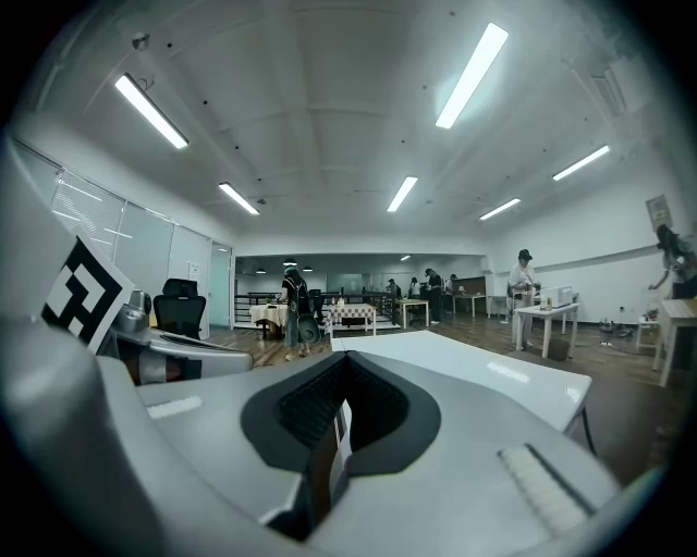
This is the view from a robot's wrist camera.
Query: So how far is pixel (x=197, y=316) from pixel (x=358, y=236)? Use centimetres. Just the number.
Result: 411.6
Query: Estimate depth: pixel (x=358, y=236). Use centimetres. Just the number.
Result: 469.0
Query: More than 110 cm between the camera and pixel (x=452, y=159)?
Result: Yes
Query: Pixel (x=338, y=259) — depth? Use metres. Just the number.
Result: 5.571
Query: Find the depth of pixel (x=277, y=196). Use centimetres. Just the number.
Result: 377.8
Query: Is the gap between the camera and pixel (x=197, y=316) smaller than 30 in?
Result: No
